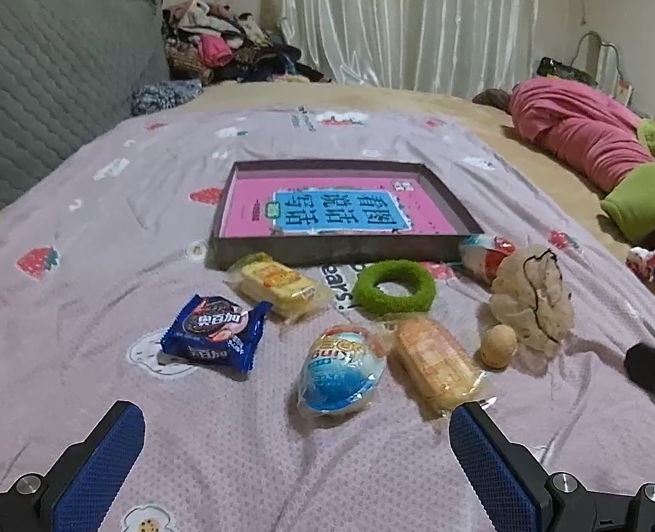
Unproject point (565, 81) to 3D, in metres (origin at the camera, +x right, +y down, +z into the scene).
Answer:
(0.720, -0.567, 0.830)

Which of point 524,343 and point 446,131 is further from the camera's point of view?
point 446,131

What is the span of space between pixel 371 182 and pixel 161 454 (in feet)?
1.581

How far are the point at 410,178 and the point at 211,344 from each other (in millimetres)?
450

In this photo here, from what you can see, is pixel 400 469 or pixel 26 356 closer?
pixel 400 469

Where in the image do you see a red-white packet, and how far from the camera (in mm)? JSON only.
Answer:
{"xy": [482, 254], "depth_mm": 358}

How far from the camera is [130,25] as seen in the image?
3.622ft

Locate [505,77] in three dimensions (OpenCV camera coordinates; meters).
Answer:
(1.566, -1.665, 2.631)

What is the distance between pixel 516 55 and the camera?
2.521 metres

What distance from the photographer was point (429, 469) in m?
0.189

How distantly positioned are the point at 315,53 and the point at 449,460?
2.680 meters

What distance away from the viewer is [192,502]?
0.166 m

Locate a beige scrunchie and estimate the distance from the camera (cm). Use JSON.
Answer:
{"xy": [532, 302], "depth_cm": 27.3}

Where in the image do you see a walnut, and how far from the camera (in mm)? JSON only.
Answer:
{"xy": [498, 346], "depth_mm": 257}

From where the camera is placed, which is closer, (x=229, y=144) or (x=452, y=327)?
(x=452, y=327)

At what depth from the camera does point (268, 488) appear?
0.178 m

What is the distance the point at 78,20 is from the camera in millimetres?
743

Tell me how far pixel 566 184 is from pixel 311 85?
119.8 centimetres

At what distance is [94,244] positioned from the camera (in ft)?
1.252

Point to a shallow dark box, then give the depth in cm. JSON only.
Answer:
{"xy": [342, 251], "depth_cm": 38.9}

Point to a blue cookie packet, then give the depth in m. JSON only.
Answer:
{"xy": [214, 339], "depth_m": 0.253}

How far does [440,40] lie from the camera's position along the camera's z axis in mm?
2399

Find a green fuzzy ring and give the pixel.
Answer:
[394,287]
